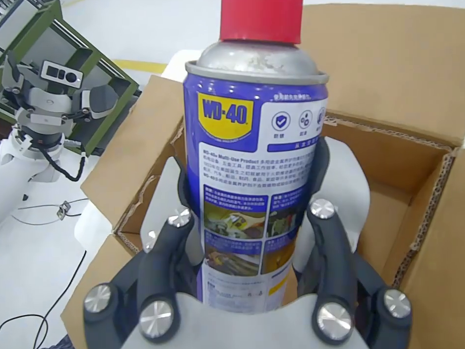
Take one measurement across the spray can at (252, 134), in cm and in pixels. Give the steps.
Physical size ≈ 5.5 cm
Edge pixels: (185, 134), (320, 134)
Size in the image = 320 - 185 = 135 px
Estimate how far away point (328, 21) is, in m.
0.251
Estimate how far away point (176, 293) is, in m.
0.064
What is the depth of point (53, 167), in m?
0.385
